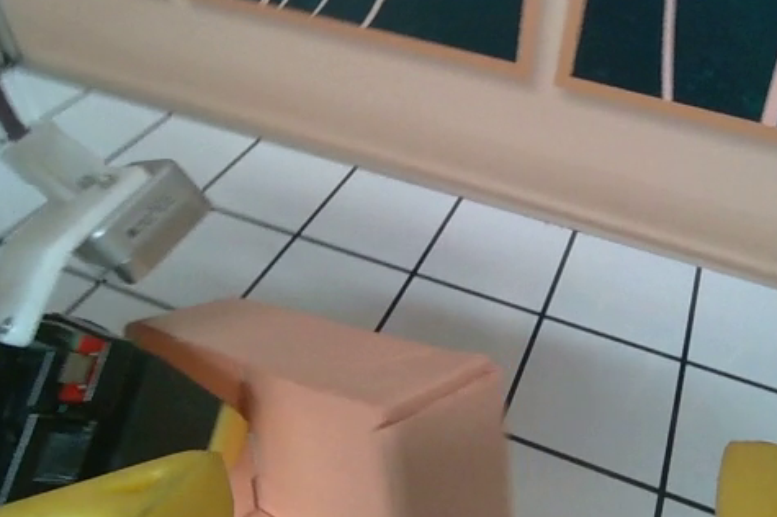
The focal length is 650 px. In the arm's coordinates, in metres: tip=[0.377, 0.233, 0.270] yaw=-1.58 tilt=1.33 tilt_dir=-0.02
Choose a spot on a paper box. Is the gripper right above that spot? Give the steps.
Paper box: pixel (395, 424)
Spot straight below the gripper: below the image
Error right in the image ~ -0.014 m
Error up in the image ~ 0.039 m
Image right, in the arm's axes = (cos(yaw), sin(yaw)) = (cos(-1.58), sin(-1.58)) = (-0.009, -1.000)
Image up, in the arm's axes = (-sin(yaw), cos(yaw)) = (1.000, -0.009)
Move = error right * image right + error up * image up = -0.014 * (-0.009, -1.000) + 0.039 * (1.000, -0.009) = (0.039, 0.014) m
New position = tip + move = (0.377, 0.233) + (0.039, 0.014) = (0.416, 0.247) m
Distance to move = sqrt(0.039**2 + 0.014**2) = 0.041 m
Lined up (within 0.02 m)? 0.041 >= 0.02, so no
